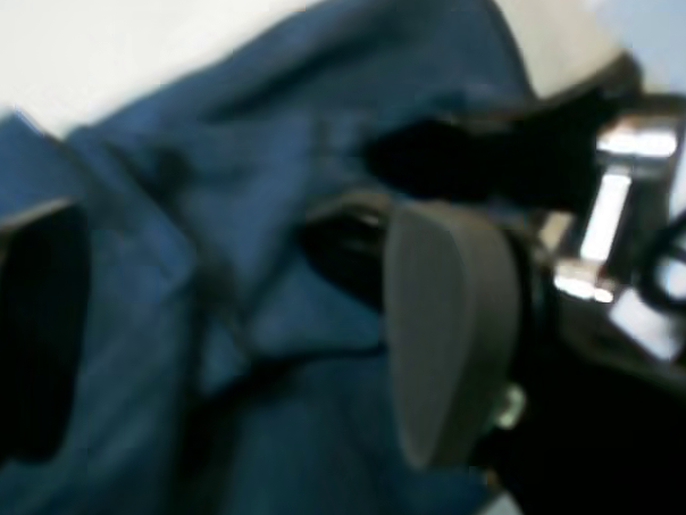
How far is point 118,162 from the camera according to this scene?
0.191 meters

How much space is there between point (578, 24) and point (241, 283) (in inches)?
8.19

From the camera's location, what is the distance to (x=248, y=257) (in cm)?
19.8

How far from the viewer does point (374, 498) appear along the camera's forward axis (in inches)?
7.56

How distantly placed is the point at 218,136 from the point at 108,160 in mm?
38

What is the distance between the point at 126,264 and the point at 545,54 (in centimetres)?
20.6

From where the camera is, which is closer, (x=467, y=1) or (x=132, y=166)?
(x=132, y=166)

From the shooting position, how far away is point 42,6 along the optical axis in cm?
21.1

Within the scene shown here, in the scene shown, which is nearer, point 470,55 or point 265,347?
point 265,347

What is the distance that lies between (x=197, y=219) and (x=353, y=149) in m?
0.061

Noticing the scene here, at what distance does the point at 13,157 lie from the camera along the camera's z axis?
0.177m

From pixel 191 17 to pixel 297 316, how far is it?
0.399ft

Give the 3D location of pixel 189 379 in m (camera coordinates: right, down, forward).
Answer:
(-0.046, 0.036, 0.179)

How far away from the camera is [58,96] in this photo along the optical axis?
0.203 m

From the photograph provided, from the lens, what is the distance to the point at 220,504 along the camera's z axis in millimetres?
176

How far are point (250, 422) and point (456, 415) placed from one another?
0.378 ft

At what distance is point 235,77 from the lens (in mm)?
218

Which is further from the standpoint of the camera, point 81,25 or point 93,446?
point 81,25

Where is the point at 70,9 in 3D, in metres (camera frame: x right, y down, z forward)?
(-0.099, -0.090, 0.215)

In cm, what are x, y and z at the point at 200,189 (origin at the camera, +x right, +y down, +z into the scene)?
(-4.8, -2.3, 20.2)

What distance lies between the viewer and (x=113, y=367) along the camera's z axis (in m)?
0.170
